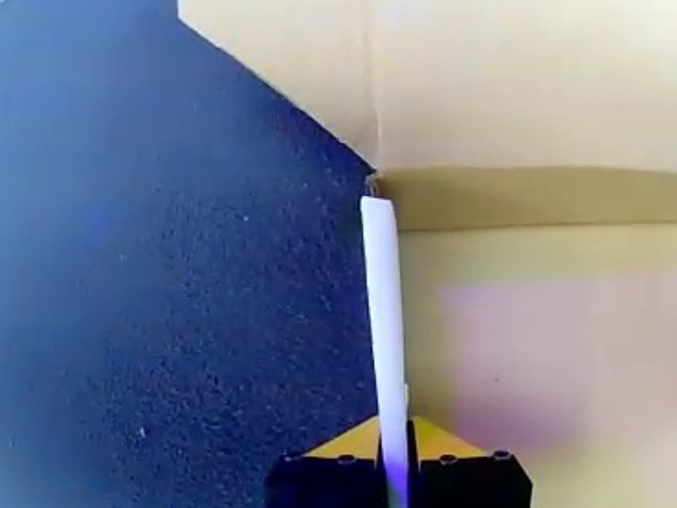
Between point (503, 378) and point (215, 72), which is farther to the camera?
point (215, 72)

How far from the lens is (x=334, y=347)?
112mm

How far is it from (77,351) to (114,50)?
13.1cm

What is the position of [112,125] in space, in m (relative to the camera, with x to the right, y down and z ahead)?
(-0.094, -0.053, 0.133)

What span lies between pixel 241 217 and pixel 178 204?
0.025 meters

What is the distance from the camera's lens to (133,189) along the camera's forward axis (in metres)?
0.128

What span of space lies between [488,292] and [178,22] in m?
0.164

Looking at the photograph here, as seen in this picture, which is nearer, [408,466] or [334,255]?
[408,466]

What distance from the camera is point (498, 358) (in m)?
0.102

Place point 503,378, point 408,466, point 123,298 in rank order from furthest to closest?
point 123,298 > point 503,378 > point 408,466

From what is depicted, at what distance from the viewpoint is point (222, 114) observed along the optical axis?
0.127 metres

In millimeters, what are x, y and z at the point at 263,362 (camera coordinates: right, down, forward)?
(-24, 32, 114)

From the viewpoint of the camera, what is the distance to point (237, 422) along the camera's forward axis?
0.112m

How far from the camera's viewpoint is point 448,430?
3.99 inches

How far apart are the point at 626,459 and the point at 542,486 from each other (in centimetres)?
3.3

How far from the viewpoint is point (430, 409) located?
0.103 metres

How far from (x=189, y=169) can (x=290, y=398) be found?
0.082 meters

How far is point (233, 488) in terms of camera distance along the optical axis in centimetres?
11.0

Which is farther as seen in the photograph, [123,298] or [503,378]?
[123,298]

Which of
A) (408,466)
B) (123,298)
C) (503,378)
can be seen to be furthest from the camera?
(123,298)

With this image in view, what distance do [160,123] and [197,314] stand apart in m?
0.072

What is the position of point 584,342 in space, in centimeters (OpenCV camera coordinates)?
(7.3, 2.6, 9.8)

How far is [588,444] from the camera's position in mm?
93
